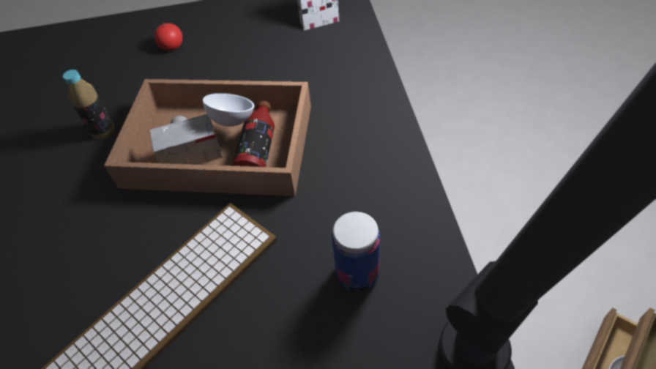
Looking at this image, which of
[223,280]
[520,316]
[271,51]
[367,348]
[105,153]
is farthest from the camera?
[271,51]

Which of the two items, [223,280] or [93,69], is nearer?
[223,280]

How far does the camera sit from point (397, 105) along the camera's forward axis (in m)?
1.21

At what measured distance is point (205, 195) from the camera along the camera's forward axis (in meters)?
1.09

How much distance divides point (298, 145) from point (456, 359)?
20.21 inches

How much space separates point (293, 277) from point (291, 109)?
434 mm

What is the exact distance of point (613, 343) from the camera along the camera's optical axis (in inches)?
57.22

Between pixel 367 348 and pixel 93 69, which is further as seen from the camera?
pixel 93 69

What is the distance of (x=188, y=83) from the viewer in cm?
119.4

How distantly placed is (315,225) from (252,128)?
0.25m

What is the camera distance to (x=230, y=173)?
1031mm

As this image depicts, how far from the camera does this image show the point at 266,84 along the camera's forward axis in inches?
46.16

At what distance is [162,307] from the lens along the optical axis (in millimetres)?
919

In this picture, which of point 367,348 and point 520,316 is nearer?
point 520,316

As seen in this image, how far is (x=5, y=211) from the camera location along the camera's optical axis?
1.10m

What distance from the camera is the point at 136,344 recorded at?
34.64 inches

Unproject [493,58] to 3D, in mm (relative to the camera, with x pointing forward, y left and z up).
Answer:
(2234, -701, 533)

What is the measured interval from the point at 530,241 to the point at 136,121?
0.91m

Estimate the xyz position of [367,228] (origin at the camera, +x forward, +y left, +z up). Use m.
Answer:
(0.839, -0.064, -0.069)

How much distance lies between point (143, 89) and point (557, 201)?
98.0 centimetres

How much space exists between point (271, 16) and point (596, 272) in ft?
4.03

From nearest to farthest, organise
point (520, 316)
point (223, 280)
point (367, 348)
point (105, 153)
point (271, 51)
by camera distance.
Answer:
point (520, 316)
point (367, 348)
point (223, 280)
point (105, 153)
point (271, 51)

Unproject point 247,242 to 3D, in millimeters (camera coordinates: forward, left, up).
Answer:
(992, 153, -110)
